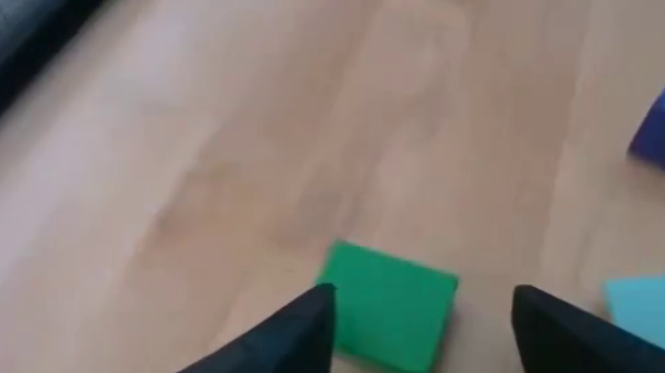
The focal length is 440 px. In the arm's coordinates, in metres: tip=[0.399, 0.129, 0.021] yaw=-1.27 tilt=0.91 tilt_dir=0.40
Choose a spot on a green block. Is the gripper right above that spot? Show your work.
Green block: pixel (389, 311)
Going straight down, the gripper lands at: (426, 318)
Gap right in the image ≈ -0.010 m
Gap up in the image ≈ 0.002 m
Image right, in the arm's axes = (cos(yaw), sin(yaw)) = (cos(-1.27), sin(-1.27)) = (0.296, -0.955)
Image up, in the arm's axes = (-sin(yaw), cos(yaw)) = (0.955, 0.296)
Move = gap right × image right + gap up × image up = -0.010 × (0.296, -0.955) + 0.002 × (0.955, 0.296) = (-0.001, 0.010) m
New position = tip + move = (0.399, 0.129) + (-0.001, 0.010) = (0.398, 0.139) m
Length of the move = √((-0.001)² + 0.010²) = 0.010 m
Lined up (within 0.02 m)? 0.010 < 0.02, so yes
